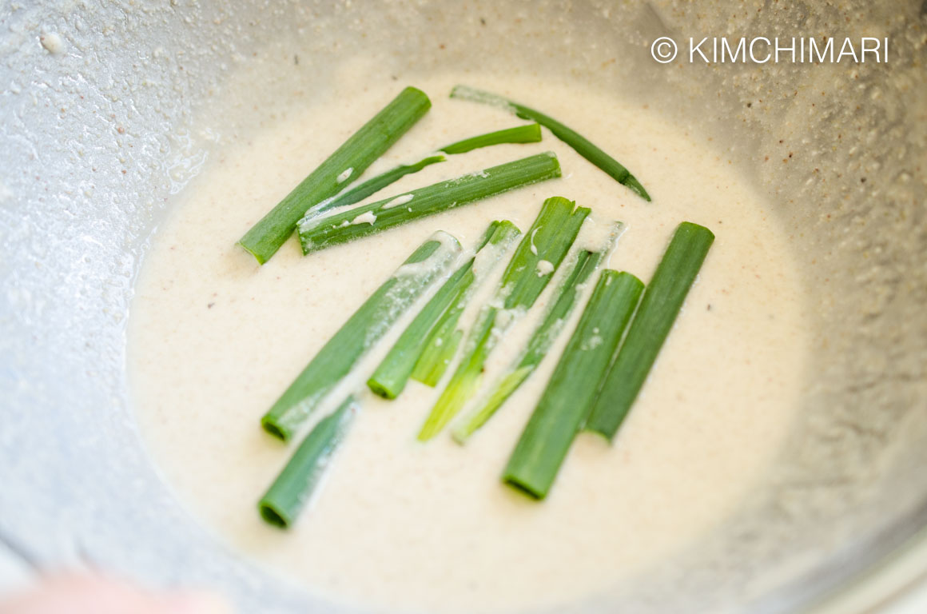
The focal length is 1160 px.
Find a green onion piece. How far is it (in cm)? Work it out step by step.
Location: (423, 202)
Endpoints: (300, 239), (558, 163)
Size in pixels = √((558 − 300)² + (239 − 163)²) = 269 px
Physical size ≈ 5.3 cm
Distance from the camera = focal length × physical size ÷ size in pixels = 1160 × 5.3 ÷ 269 = 22.9 cm
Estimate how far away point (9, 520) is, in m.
0.176
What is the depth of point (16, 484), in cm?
18.2
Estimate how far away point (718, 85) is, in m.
0.239
